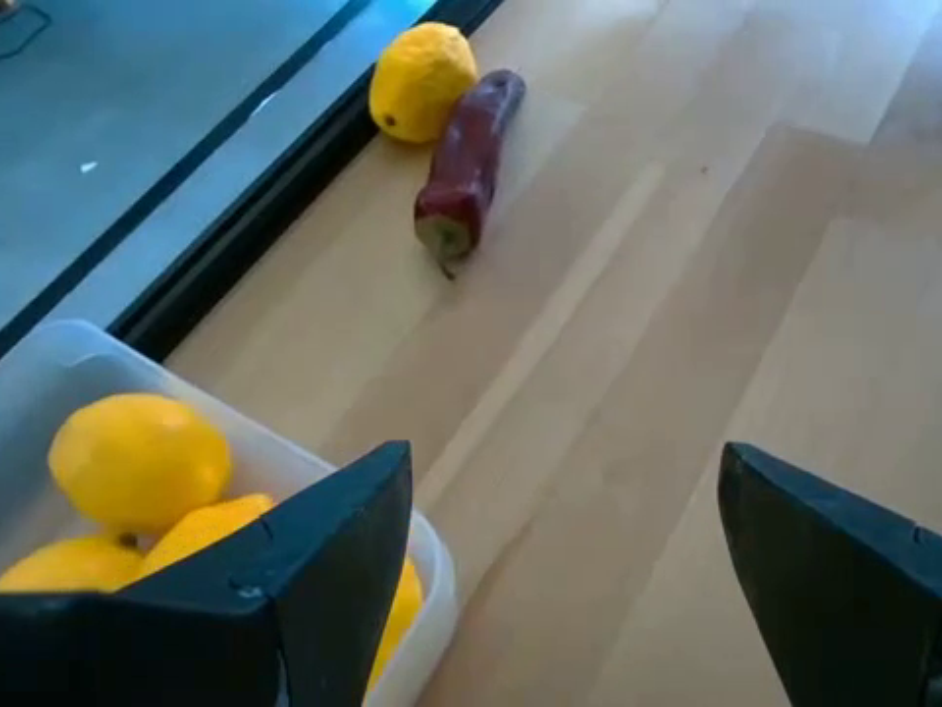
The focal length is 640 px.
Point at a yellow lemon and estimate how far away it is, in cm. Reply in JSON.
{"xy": [91, 562], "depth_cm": 21.2}
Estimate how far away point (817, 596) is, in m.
0.077
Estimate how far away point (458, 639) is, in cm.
22.6
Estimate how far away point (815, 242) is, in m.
0.288
